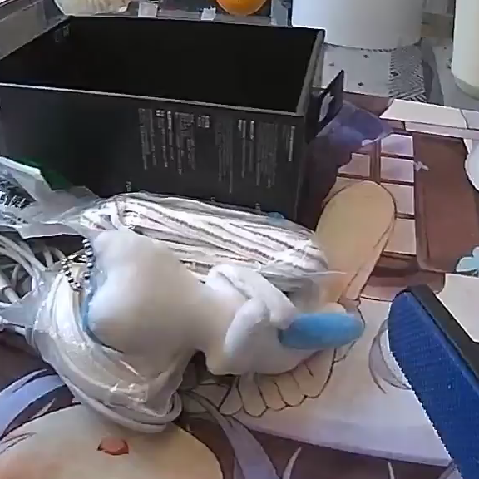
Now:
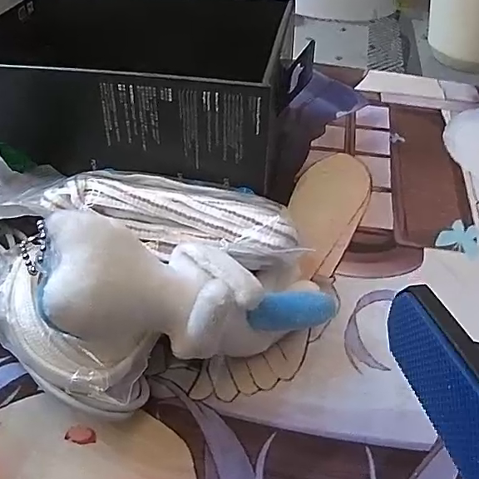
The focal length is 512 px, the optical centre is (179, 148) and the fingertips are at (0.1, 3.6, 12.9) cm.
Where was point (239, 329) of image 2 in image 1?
[271, 347]
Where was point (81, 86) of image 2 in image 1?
[119, 110]
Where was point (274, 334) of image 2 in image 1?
[303, 353]
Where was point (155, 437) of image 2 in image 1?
[187, 449]
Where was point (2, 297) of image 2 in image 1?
[45, 312]
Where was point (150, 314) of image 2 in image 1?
[188, 331]
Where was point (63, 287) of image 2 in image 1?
[108, 303]
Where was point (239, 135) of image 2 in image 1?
[272, 162]
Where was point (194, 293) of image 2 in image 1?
[231, 312]
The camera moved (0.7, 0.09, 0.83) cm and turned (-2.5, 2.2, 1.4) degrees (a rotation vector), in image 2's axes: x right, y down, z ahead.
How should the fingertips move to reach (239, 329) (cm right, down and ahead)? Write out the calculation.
Same point in image 1: (271, 347)
Lens distortion: too large to triangulate
Depth by eye ≈ 15.5 cm
Right of the camera ≈ 1.9 cm
Down from the camera ≈ 5.7 cm
From the fingertips = (right, down, depth) - fingertips = (1.9, 5.7, 15.5) - (0.1, 3.6, 12.9) = (1.8, 2.1, 2.6) cm
Between the fingers? no
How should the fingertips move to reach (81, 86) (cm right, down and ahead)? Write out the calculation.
Same point in image 1: (119, 110)
Lens distortion: too large to triangulate
Depth by eye ≈ 22.8 cm
Right of the camera = (x - centre x) × depth / focal length = (81 - 179) × 22.8 / 512 = -4.4 cm
Down from the camera = (y - centre y) × depth / focal length = (86 - 148) × 22.8 / 512 = -2.8 cm
From the fingertips = (right, down, depth) - fingertips = (-4.4, -2.8, 22.8) - (0.1, 3.6, 12.9) = (-4.5, -6.4, 9.9) cm
Between the fingers? no
